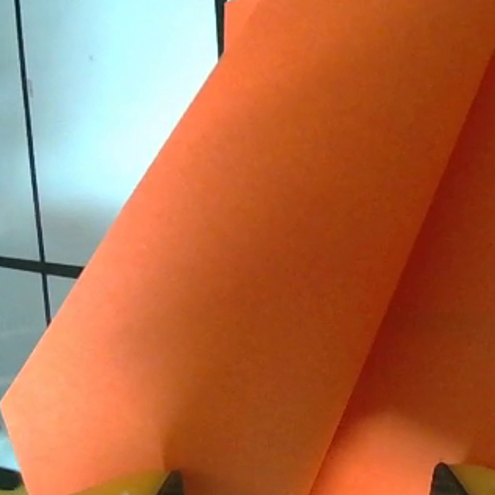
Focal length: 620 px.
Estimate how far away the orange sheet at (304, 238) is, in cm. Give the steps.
Physical size ≈ 3.7 cm
Edges: (148, 172), (397, 278)
Size in pixels = √((397 - 148)² + (278 - 172)²) = 271 px
Depth = focal length × physical size / size in pixels = 620 × 3.7 / 271 = 8.5 cm
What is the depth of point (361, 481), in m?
0.110
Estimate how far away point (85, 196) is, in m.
0.172
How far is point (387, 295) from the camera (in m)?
0.088
